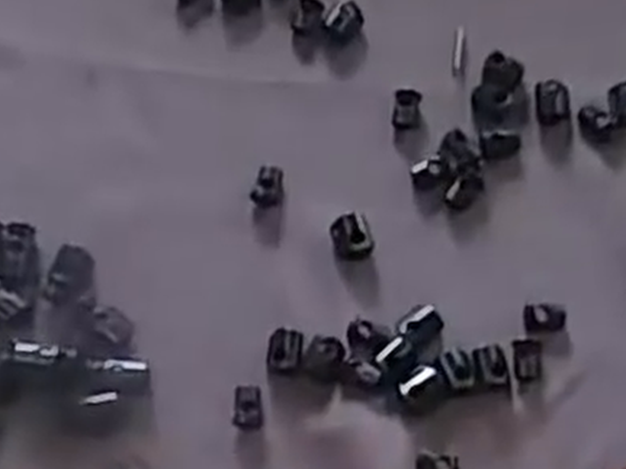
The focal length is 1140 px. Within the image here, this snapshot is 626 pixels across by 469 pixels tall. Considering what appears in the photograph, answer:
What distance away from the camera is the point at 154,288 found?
39.1 centimetres

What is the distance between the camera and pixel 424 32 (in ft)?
1.416

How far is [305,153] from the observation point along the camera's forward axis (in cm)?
41.3

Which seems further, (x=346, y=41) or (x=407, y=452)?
(x=346, y=41)

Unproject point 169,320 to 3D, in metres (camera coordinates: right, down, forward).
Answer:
(-0.049, 0.029, 0.387)

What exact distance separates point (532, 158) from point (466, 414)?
9.9cm

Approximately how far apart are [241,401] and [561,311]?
4.47 inches

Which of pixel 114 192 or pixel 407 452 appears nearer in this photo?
pixel 407 452

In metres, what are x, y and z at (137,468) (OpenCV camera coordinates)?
(-0.057, 0.076, 0.364)

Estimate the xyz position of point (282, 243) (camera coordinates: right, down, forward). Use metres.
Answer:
(-0.011, 0.003, 0.400)

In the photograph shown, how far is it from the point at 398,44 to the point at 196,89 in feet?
0.251

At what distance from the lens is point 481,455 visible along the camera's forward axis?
37.2cm

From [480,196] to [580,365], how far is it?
7.0 cm

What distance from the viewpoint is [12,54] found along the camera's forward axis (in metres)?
0.426

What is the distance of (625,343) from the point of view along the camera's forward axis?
0.388 metres

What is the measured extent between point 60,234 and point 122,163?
0.114 ft

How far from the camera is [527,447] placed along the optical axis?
375 millimetres

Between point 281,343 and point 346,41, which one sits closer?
point 281,343

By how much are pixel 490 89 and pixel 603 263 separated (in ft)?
0.252

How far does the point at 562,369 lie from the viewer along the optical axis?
384 millimetres

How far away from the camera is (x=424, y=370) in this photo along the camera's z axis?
378mm
